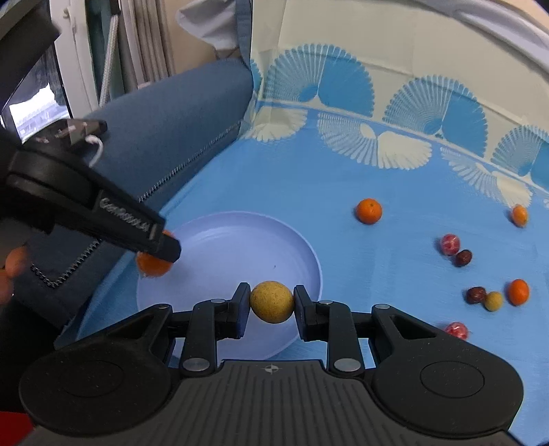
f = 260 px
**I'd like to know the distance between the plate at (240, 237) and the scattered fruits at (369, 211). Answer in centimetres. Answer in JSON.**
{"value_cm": 18.5}

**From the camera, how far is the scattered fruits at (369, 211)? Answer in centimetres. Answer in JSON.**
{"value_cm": 35.1}

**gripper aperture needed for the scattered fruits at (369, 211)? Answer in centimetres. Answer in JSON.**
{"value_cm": 3.9}

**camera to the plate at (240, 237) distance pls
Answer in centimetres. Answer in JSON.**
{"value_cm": 33.0}

